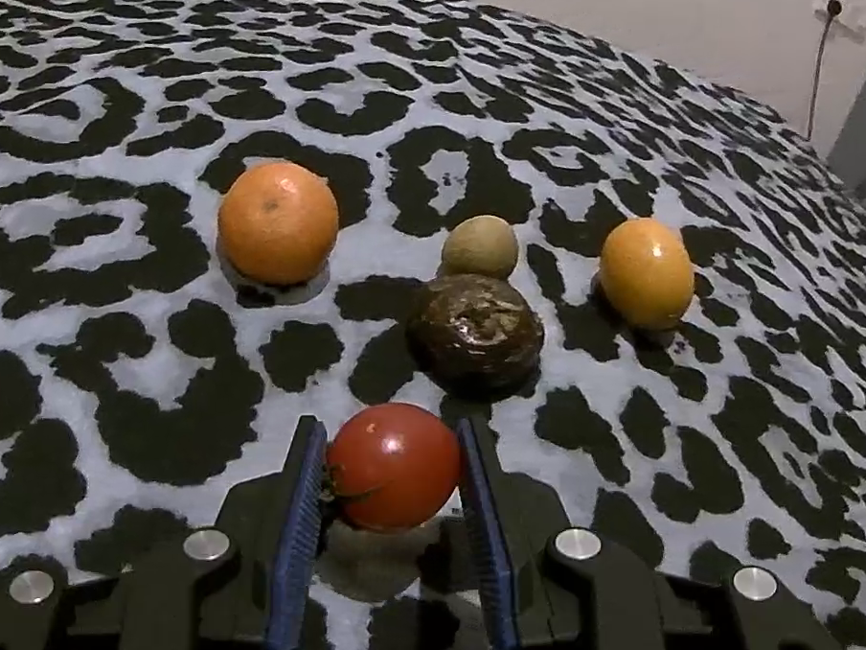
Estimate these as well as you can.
Q1. Would a leftward swipe starting at the smooth orange fruit at column 278, row 218, as seen by the camera, head toward the small tan fruit at column 485, row 248?
A1. no

Q2. Suppose two copies of the smooth orange fruit at column 278, row 218 slid sideways at the same speed in opposite directions. Which way, right or left, is the one that exits the photo first going?
A2. left

Q3. Suppose the picture is drawn on a screen starting at its top row. Which shows up first, the smooth orange fruit at column 278, row 218 or the red tomato at column 395, row 464?
A3. the smooth orange fruit

Q4. To drag a selection box from the center of the small tan fruit at column 485, row 248 to the center of the red tomato at column 395, row 464 in top-origin pixel coordinates, would the y displacement be positive or negative?
A4. positive

